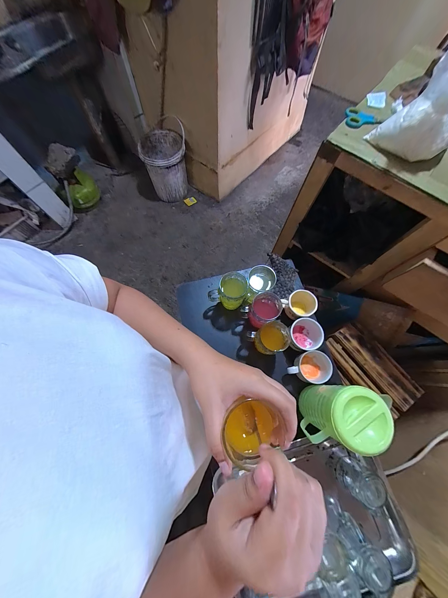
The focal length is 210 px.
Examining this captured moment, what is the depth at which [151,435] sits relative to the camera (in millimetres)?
211

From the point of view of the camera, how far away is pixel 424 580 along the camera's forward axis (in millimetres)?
464

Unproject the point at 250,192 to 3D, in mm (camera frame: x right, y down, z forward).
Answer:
(200, -823, 1638)

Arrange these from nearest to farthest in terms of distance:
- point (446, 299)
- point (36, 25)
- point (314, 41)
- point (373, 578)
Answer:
point (373, 578)
point (446, 299)
point (36, 25)
point (314, 41)

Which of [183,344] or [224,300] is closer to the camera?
[183,344]

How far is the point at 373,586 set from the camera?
0.395 meters

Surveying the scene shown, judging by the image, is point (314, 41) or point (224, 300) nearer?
point (224, 300)

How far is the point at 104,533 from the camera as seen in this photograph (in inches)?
6.03

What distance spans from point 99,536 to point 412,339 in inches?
38.84

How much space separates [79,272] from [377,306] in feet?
2.610

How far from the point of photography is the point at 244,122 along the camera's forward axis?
1.446 metres

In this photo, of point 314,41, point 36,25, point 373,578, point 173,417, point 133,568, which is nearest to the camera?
point 133,568

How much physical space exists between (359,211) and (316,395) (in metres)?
0.484

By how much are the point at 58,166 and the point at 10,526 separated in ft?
5.133

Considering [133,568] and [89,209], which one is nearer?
[133,568]

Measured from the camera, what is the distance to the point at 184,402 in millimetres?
329

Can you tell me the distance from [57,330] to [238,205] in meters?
1.632

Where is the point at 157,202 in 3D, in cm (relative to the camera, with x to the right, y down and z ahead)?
(-48.9, -71.1, 155.5)

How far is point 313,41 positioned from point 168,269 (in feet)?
4.924

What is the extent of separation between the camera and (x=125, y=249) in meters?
1.453

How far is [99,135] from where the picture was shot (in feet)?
4.712

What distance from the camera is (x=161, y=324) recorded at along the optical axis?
30.8cm

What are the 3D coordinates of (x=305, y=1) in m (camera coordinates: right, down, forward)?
(0.378, -1.384, 0.993)
